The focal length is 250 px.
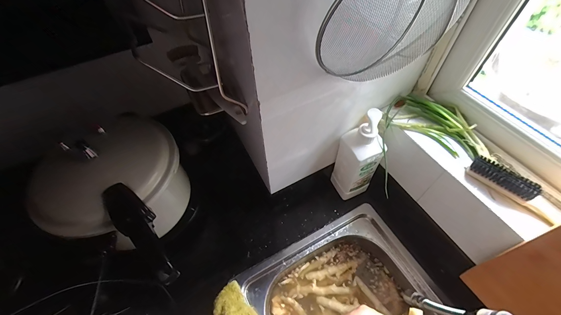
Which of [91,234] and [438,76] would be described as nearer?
[91,234]

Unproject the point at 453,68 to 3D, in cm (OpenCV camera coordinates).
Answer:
(34.1, -17.6, 50.1)

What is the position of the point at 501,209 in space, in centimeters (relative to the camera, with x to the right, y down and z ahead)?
(38.3, 9.0, 44.1)

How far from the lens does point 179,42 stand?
23.09 inches

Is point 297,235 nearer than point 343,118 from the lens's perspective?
No

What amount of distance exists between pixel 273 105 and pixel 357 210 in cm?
41.6

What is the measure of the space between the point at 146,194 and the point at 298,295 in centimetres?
44.4

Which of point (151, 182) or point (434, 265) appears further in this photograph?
point (434, 265)

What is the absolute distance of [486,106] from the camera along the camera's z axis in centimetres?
50.1

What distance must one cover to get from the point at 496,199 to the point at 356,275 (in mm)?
369

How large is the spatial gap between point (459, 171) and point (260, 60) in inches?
16.77

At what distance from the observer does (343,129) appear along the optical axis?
1.875 feet

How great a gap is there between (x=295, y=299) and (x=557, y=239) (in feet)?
1.679

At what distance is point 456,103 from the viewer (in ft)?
1.732

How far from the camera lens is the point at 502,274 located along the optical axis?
422 mm

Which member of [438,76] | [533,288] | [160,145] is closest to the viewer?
[533,288]

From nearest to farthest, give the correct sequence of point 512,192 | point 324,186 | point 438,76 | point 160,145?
point 512,192 < point 438,76 < point 160,145 < point 324,186

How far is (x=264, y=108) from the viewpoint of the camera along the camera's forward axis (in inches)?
15.79

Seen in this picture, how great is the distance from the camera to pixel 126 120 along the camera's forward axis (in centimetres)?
63.5

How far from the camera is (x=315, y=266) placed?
685mm

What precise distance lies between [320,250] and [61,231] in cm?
56.7

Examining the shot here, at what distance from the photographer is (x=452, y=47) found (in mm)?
483

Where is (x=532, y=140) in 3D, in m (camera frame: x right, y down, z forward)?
(0.458, -0.032, 0.461)
